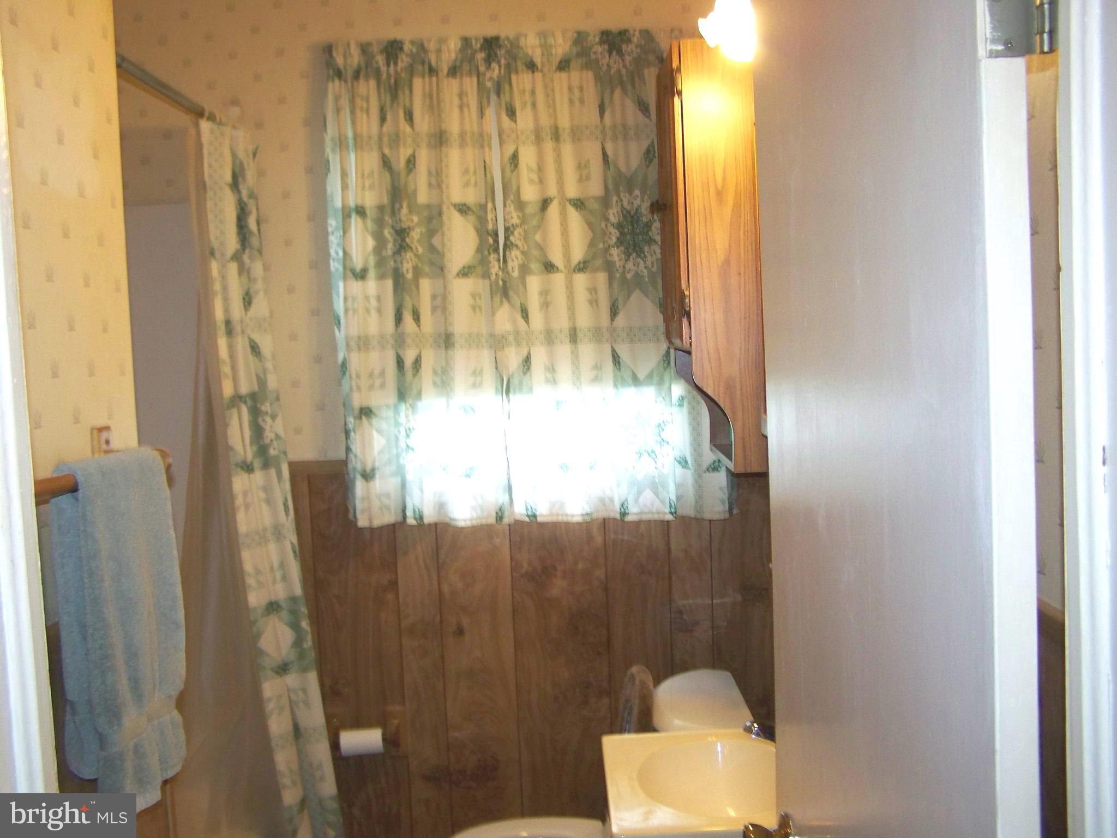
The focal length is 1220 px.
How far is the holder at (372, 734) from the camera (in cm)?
299.4
